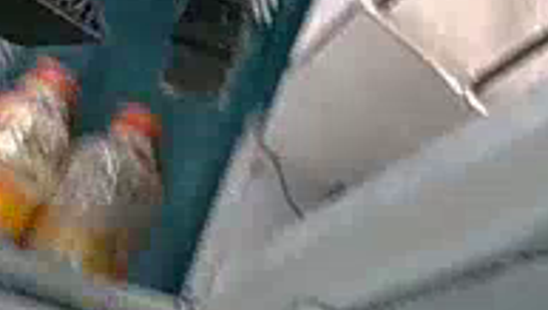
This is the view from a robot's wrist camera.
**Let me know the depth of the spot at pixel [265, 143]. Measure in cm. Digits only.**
166.7

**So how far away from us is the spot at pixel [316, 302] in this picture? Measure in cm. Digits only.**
53.9

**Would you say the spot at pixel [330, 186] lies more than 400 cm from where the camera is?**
Nope.

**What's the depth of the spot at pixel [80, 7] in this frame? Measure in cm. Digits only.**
17.8

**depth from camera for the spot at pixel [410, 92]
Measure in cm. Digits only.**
134.6

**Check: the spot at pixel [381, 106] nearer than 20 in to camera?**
Nope.

